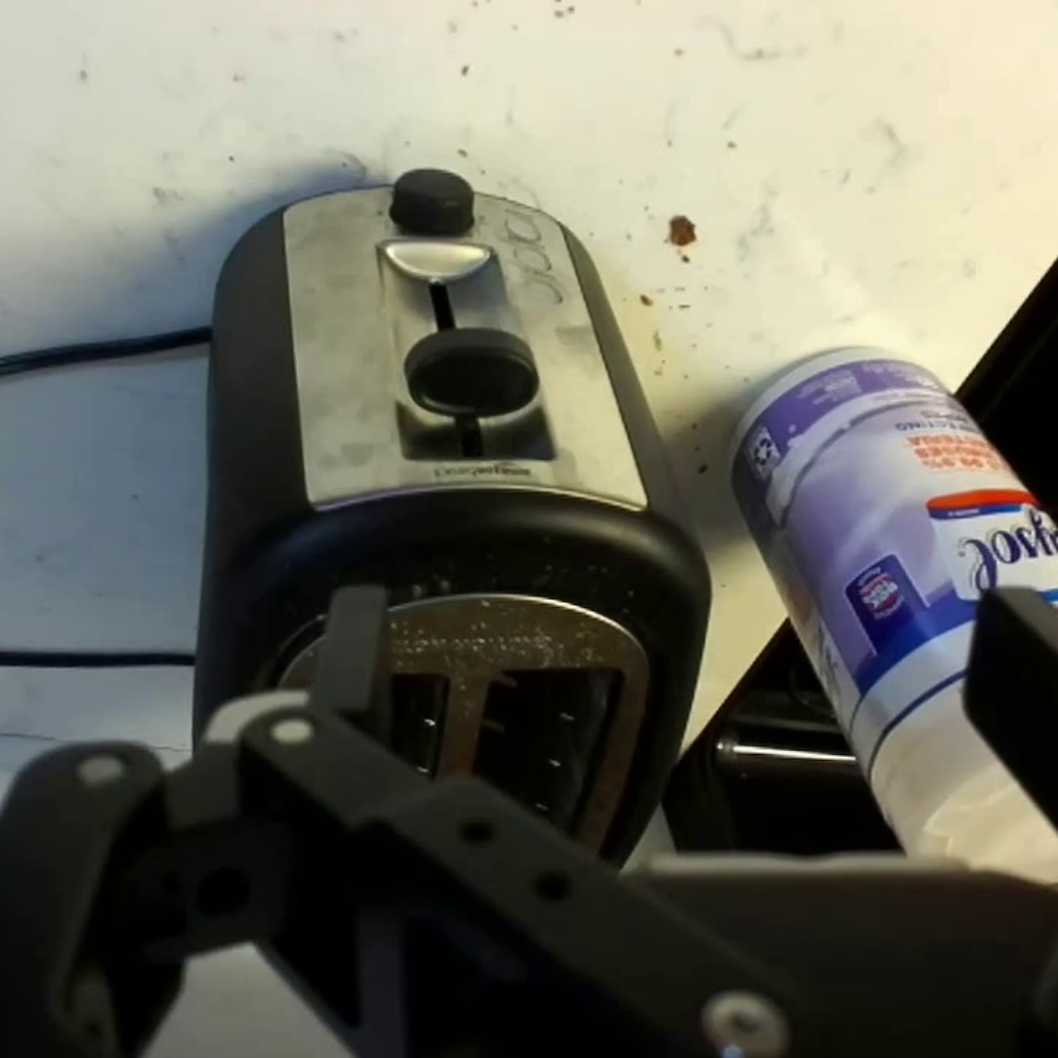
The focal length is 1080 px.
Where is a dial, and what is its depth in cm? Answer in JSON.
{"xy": [434, 202], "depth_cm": 35.5}
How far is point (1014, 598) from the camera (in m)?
0.147
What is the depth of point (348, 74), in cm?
37.4
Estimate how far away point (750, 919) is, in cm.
9.0
